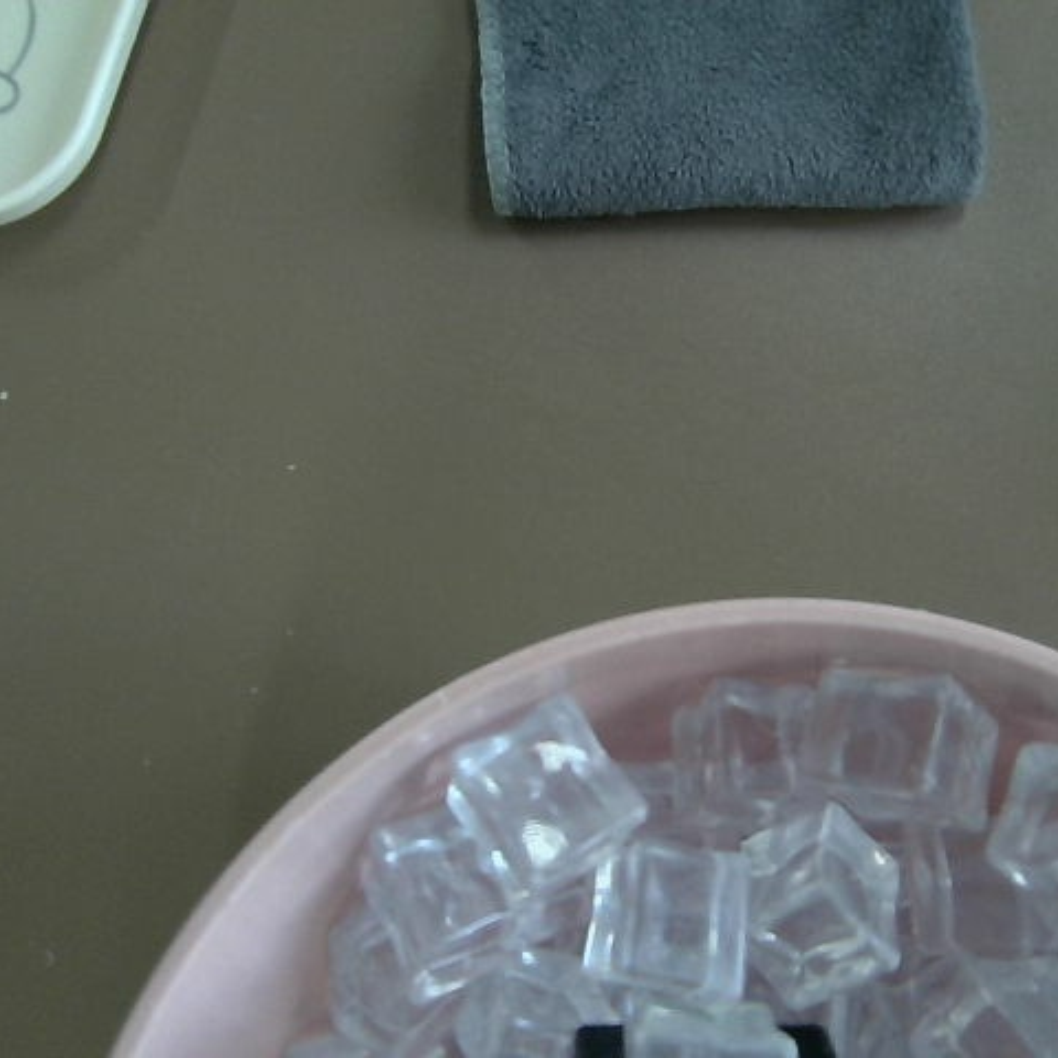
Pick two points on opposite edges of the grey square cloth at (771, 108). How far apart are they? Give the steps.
Physical size ≈ 12.1 cm
Edge pixels: (483, 108), (981, 108)
Size in the image = 981 - 483 = 498 px
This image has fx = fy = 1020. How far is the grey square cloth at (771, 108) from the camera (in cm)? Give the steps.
Distance = focal length × physical size / size in the image = 1020 × 12.1 / 498 = 24.8 cm
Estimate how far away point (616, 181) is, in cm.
24.9
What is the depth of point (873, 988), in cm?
16.2
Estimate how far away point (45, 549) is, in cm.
24.8
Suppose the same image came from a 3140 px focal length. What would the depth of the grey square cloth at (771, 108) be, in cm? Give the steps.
Distance = focal length × physical size / size in the image = 3140 × 12.1 / 498 = 76.3 cm
